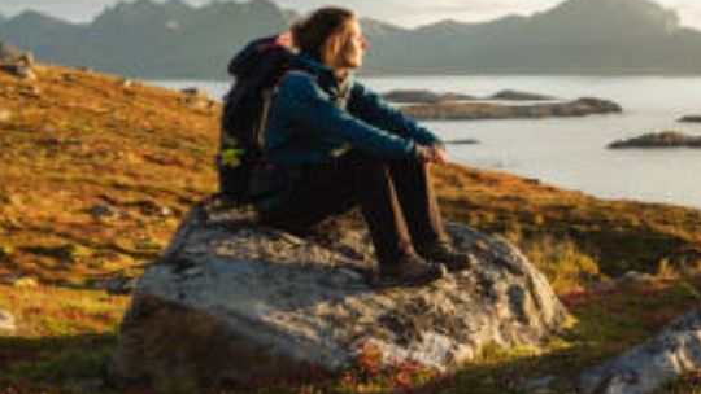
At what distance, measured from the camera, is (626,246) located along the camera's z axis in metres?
53.2

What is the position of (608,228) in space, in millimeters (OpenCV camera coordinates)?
(16403, 2034, 56881)

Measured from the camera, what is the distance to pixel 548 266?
30941 millimetres

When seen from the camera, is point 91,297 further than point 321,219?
Yes

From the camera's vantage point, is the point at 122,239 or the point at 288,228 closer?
the point at 288,228

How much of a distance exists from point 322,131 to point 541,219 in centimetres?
4741

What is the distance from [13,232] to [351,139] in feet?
98.3

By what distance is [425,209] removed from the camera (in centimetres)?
1422

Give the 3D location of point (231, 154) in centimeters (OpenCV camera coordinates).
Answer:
(-181, -66, 1504)

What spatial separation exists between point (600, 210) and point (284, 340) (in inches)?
2094

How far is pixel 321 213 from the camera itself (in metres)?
14.8

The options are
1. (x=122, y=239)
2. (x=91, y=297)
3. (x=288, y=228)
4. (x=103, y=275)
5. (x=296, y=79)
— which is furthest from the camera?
(x=122, y=239)

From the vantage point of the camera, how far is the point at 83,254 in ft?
119

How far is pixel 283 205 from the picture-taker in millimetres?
14811

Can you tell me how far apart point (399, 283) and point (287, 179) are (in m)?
2.35

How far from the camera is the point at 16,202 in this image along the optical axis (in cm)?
4638

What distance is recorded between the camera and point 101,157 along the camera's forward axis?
232ft

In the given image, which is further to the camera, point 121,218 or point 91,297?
point 121,218

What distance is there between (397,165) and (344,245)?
2.33m

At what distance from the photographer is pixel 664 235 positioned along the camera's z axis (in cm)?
5460

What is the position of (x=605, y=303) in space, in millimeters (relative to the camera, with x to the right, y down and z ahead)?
(5805, 2446, 20338)

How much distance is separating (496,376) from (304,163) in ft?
14.1

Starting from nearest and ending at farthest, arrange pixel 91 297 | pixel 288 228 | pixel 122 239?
pixel 288 228 < pixel 91 297 < pixel 122 239
